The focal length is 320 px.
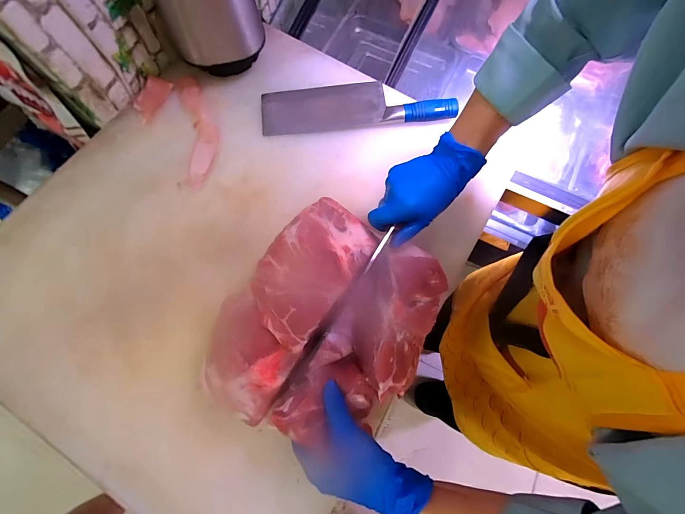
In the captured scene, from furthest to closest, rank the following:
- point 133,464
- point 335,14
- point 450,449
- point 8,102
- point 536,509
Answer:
point 450,449
point 335,14
point 8,102
point 133,464
point 536,509

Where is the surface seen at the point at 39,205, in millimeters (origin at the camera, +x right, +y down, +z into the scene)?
(-429, -72, 447)

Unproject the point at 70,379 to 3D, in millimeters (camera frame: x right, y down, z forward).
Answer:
(-337, 152, 391)

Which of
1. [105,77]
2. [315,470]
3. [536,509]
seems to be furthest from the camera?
[105,77]

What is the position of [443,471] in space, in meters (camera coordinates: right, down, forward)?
(0.340, 0.717, 1.057)

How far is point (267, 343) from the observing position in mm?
351

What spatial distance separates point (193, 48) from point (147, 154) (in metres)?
0.175

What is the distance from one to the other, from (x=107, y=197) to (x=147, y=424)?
0.322m

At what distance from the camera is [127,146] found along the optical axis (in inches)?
19.47

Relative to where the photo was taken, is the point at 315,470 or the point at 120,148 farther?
the point at 120,148

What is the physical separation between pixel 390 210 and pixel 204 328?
305mm

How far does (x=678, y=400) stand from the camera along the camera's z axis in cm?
17.3

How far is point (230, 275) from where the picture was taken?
455 millimetres

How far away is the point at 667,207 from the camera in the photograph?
0.634 ft

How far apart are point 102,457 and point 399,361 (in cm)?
37.1

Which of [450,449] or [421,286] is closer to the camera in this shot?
[421,286]

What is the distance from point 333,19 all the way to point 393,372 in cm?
103.7

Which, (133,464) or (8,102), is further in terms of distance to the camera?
(8,102)

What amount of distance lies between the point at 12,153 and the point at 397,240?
1.101m

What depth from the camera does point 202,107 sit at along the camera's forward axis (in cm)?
51.7

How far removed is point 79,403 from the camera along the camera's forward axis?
1.273 feet

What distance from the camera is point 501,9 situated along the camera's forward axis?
97.2 centimetres

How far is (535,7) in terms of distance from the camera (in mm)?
290
